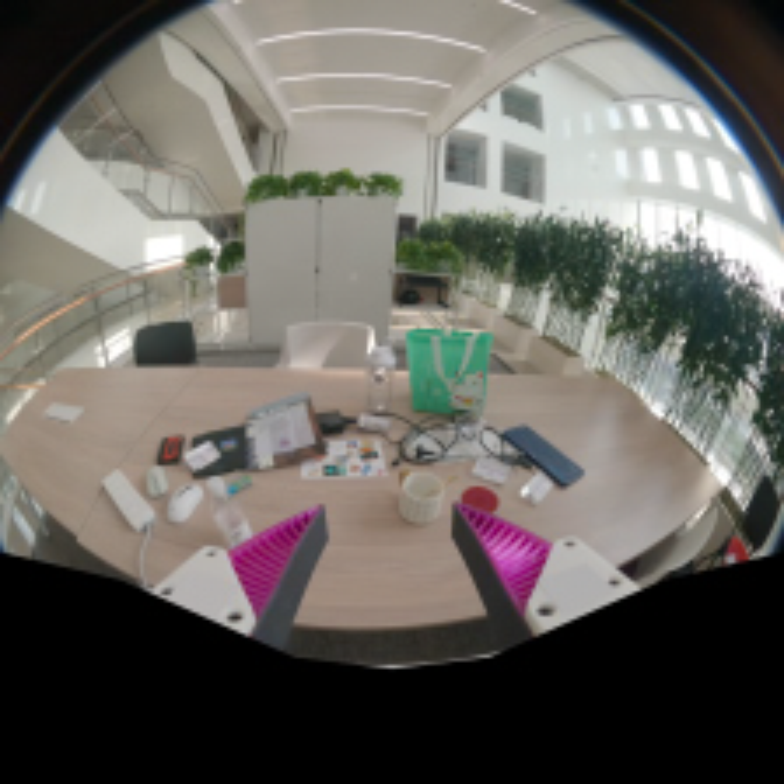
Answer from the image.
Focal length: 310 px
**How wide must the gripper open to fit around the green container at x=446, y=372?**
22.6 cm

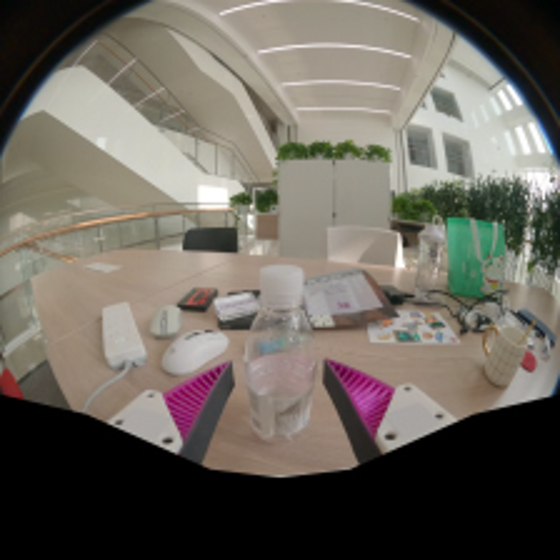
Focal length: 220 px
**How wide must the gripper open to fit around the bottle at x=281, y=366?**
4.7 cm

